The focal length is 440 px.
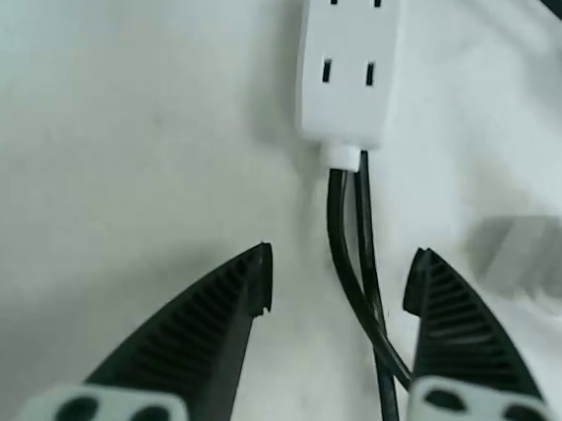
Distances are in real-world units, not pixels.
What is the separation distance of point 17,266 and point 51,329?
22mm

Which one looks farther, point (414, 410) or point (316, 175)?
point (316, 175)

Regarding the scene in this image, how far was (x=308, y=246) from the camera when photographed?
14.3 centimetres

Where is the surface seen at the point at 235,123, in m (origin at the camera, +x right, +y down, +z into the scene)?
(-0.015, -0.028, 0.145)

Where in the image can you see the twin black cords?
(340, 246)

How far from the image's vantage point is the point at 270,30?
5.83 inches

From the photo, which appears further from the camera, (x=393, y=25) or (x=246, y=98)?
(x=246, y=98)

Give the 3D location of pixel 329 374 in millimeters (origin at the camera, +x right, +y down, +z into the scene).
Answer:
(15, 51, 140)

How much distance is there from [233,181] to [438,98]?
0.246ft

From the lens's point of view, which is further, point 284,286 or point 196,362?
point 284,286

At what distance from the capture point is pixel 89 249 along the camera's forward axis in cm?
13.9

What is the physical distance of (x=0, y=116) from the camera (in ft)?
0.462

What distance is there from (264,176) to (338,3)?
5.6cm

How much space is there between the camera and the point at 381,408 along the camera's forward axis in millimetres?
137

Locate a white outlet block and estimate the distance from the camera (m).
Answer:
[352,49], 0.125 m

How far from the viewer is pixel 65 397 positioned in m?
0.075

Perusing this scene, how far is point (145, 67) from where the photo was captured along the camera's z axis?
14.5 centimetres

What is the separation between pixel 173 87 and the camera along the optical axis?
5.70 inches

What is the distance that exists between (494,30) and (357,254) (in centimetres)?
9.3
